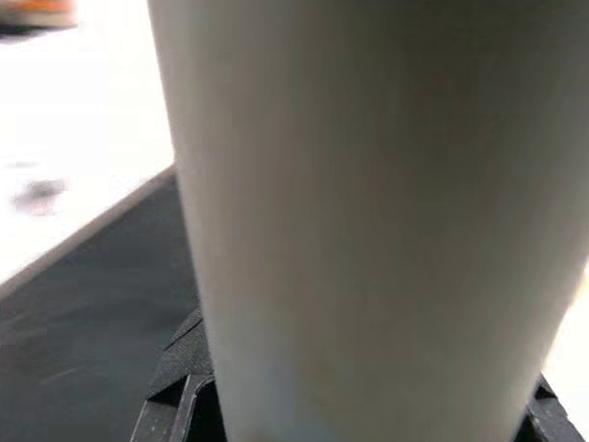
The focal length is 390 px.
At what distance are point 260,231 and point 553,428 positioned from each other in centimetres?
5.9

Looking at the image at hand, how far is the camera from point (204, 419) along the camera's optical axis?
66 millimetres

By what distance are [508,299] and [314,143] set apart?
3.2 centimetres

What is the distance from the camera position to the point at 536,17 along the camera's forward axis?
41mm

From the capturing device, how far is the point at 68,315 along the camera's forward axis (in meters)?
0.316

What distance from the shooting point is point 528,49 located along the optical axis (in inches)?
1.67

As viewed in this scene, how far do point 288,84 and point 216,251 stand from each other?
0.083ft

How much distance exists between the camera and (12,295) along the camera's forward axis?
0.338 metres

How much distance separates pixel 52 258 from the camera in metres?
0.382

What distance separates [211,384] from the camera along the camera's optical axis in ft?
0.223

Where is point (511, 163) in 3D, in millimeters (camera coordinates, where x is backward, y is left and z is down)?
(-45, -25, -7)

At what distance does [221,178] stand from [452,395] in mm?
46

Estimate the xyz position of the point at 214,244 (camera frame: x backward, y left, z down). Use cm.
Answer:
(-5.5, 1.1, 0.3)

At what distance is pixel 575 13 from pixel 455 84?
0.014 meters

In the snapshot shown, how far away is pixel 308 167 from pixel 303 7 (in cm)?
1.8

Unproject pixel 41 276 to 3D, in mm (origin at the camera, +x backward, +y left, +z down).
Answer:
(-358, 234, 52)

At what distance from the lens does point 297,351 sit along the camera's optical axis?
57mm

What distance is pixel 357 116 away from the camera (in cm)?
4.4
